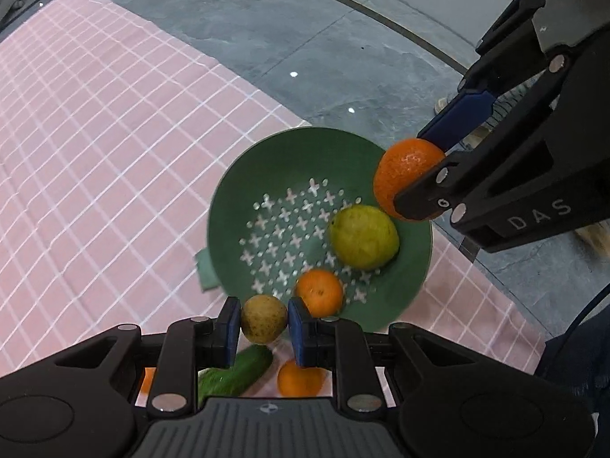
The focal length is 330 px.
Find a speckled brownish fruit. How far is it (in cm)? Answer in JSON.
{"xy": [263, 319], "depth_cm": 14.1}
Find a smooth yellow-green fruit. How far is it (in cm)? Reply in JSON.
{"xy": [364, 237], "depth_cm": 28.5}
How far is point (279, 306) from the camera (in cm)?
14.7
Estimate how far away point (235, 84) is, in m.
0.416
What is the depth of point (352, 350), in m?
0.085
